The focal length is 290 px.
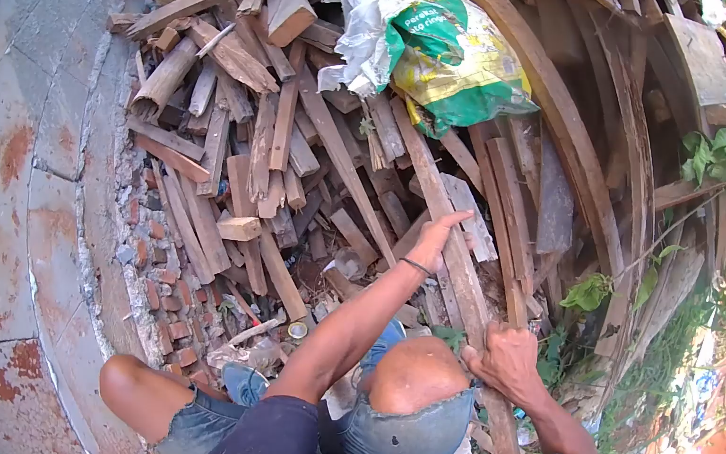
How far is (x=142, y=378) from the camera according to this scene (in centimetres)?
27.7

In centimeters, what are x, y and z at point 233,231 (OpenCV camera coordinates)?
(-36.8, 1.0, 76.8)

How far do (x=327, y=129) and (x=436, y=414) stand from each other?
73.6 cm

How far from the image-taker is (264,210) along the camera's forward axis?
2.596ft

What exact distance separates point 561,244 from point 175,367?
3.233ft

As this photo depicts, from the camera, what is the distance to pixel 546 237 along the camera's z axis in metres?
0.588

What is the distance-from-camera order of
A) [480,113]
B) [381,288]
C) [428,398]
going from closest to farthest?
[428,398]
[381,288]
[480,113]

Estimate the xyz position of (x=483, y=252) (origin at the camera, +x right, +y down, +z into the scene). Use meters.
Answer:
(0.314, 0.066, 0.711)

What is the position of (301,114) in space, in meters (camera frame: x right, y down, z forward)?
(-0.190, -0.348, 0.834)

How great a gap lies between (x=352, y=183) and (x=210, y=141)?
0.457 meters

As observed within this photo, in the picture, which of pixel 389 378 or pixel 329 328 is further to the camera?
pixel 329 328

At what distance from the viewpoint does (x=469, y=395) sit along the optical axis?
0.202 m

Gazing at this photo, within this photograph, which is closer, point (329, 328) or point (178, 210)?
point (329, 328)

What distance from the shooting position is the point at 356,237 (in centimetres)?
111.8

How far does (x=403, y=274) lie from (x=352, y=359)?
0.453 feet

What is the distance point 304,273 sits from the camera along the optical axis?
46.55 inches

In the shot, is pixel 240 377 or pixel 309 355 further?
pixel 240 377

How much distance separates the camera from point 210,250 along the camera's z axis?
783mm

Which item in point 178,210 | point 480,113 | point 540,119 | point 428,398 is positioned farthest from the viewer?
point 178,210

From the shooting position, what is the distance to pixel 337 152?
2.546 feet

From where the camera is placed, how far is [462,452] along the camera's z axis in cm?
60.3

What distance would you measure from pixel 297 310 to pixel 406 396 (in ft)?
2.269

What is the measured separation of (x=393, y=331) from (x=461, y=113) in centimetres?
45.7
